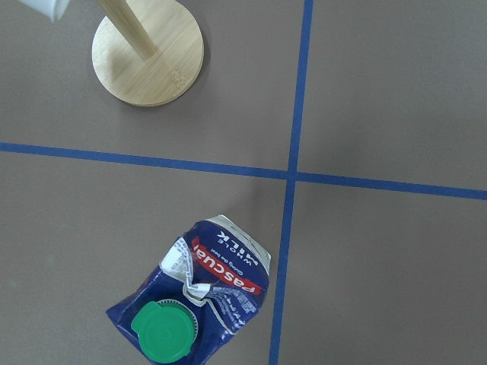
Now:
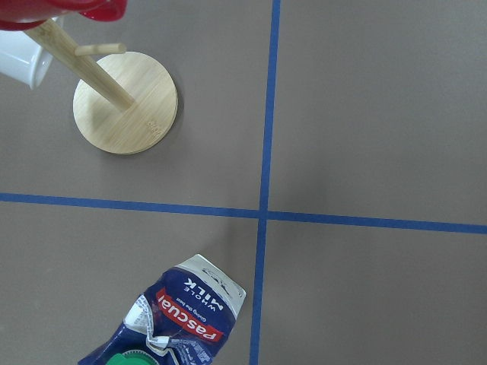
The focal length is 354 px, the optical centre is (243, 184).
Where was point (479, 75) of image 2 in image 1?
out of view
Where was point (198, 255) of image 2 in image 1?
[221, 215]
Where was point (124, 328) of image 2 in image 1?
[160, 273]
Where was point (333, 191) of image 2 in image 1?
[368, 153]
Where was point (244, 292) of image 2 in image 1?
[269, 256]
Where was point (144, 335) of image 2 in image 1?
[181, 283]
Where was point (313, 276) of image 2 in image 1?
[342, 242]
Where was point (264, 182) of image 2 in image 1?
[294, 142]
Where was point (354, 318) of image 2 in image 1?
[385, 287]
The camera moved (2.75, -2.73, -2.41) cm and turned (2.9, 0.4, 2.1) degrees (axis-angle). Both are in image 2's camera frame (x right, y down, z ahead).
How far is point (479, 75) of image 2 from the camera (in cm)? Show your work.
In image 1: out of view, so can't triangulate
Depth: about 41.8 cm
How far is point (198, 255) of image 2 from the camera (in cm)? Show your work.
In image 1: (221, 215)
Lens distortion: small
Corrected for the turn = (221, 215) rotated by (-2.9, -0.4, -2.1) degrees = (220, 234)
Disparity in x = 220 - 198 = 22 px
Pixels from centre = 220 - 243 = -23 px
Depth = (focal length * move right - pixels from centre * move ahead) / disparity = (354 * 2.75 - (-23) * (-2.41)) / 22 = (973.5 - 55.43) / 22 = 918.07 / 22 = 41.7 cm
